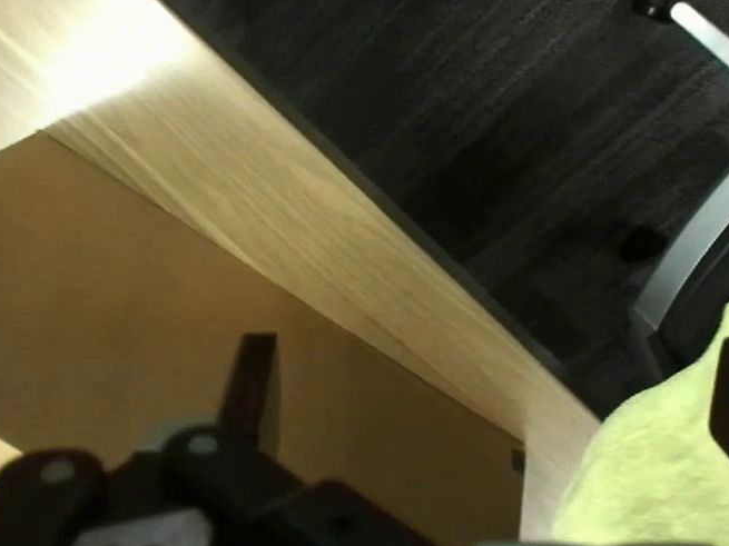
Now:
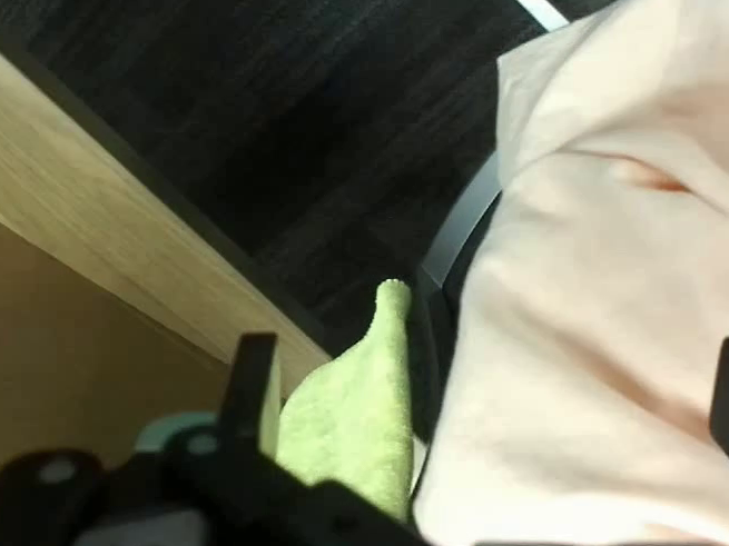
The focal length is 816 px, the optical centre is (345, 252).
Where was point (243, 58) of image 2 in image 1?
[405, 112]
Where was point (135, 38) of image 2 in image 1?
[300, 97]
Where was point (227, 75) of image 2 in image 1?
[389, 129]
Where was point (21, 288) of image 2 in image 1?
[275, 326]
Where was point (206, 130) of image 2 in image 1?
hidden
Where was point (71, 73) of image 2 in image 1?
hidden
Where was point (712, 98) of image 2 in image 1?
out of view
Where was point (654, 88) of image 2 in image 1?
out of view
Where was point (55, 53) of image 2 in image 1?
hidden
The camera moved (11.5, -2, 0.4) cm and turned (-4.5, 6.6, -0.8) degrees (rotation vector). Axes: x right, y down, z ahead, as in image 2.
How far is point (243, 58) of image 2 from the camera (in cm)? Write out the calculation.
Same point in image 1: (405, 112)
Lens distortion: small
With the camera's turn undone = (405, 112) rotated by (4.5, -6.6, 0.8) degrees = (313, 45)
Disparity in x = 313 - 243 = 70 px
Pixels from centre = 313 - 345 = -32 px
Depth = (focal length * move right - pixels from centre * move ahead) / disparity = (816 * 11.5 - (-32) * 0.4) / 70 = (9384 - (-12.8)) / 70 = 9396.8 / 70 = 134.2 cm
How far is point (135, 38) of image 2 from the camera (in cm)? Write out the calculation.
Same point in image 1: (300, 97)
Lens distortion: small
With the camera's turn undone = (300, 97) rotated by (4.5, -6.6, 0.8) degrees = (206, 26)
Disparity in x = 206 - 135 = 71 px
Pixels from centre = 206 - 345 = -139 px
Depth = (focal length * move right - pixels from centre * move ahead) / disparity = (816 * 11.5 - (-139) * 0.4) / 71 = (9384 - (-55.6)) / 71 = 9439.6 / 71 = 133.0 cm
